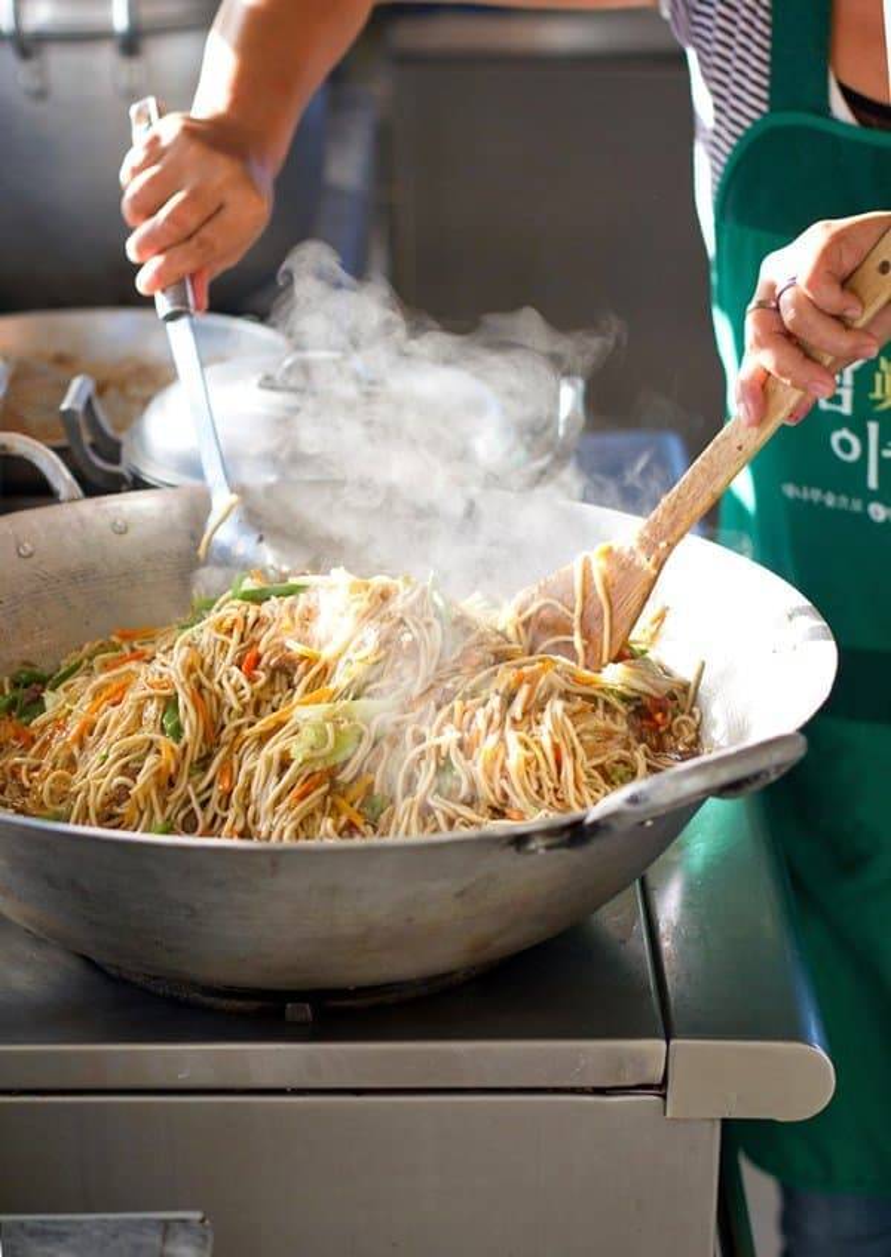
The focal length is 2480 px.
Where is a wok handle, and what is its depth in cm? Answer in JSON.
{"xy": [674, 793], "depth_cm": 129.5}
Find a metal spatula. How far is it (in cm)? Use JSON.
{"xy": [227, 506], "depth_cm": 169.5}
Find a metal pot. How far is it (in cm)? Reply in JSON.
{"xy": [330, 428], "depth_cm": 185.4}
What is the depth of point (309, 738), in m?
1.49
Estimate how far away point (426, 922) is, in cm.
135.1
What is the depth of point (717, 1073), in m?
1.42
